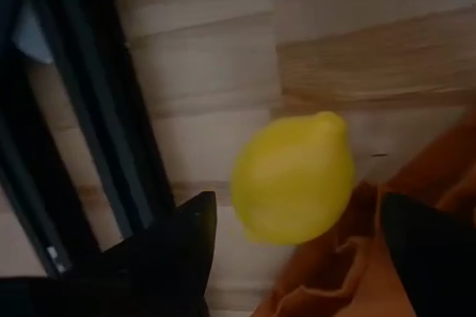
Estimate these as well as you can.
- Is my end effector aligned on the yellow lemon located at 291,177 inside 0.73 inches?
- yes
